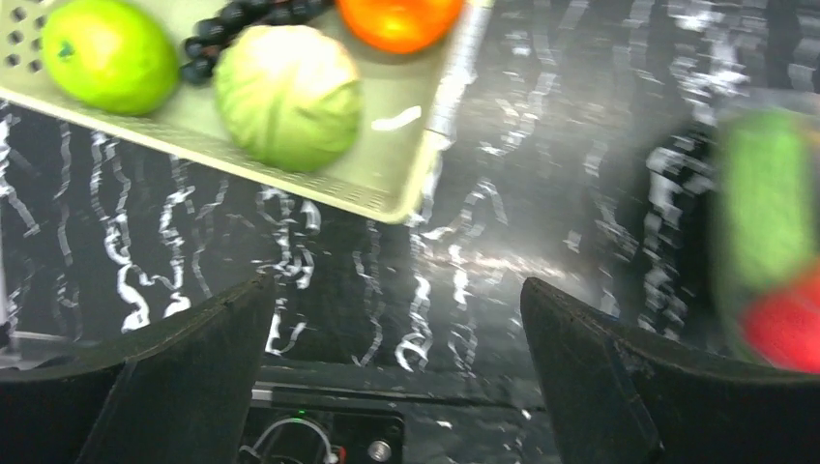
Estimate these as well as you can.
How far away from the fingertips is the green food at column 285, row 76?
about 16.1 centimetres
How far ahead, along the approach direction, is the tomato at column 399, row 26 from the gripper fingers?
about 20.8 centimetres
